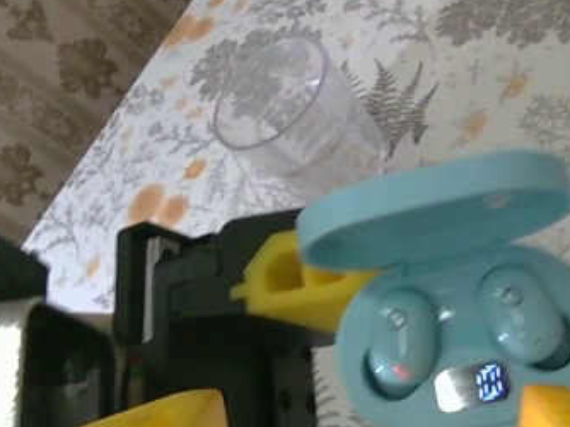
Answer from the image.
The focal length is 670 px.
<question>How far from the camera would you say the open blue case at x=471, y=330 is (inches)?</question>
<answer>roughly 5.6 inches</answer>
<question>Guess how far the spot at pixel x=62, y=67 is from the lens. In inches, please.</question>
<answer>roughly 29.1 inches</answer>
<question>Please report the distance between the lens and the spot at pixel x=483, y=349. In inches, please.</question>
<answer>roughly 5.5 inches</answer>
<question>Which of these two is further from the camera: the spot at pixel x=494, y=291, the spot at pixel x=7, y=31?</question>
<answer>the spot at pixel x=7, y=31</answer>
<question>Verify: the spot at pixel x=292, y=79 has smaller depth from the camera than the spot at pixel x=400, y=190. (Y/N)</question>
<answer>N</answer>
